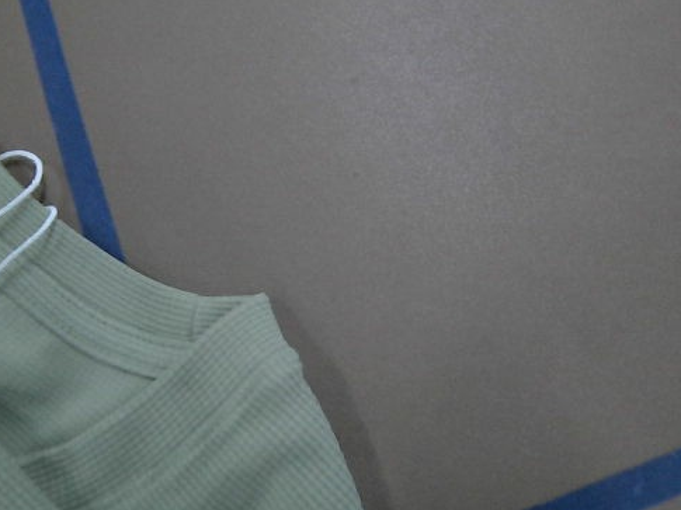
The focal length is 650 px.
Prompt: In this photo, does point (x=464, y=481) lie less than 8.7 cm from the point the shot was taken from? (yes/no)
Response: no

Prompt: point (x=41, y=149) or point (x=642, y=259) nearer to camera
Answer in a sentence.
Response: I'd say point (x=642, y=259).

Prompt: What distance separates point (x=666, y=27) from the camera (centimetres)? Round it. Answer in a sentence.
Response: It's about 20 cm away.

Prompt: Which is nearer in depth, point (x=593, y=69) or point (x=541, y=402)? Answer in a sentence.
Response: Point (x=541, y=402) is closest.

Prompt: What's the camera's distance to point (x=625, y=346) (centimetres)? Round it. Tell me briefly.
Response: About 17 cm.

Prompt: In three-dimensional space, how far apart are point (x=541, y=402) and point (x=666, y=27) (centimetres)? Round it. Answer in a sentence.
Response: My estimate is 12 cm.

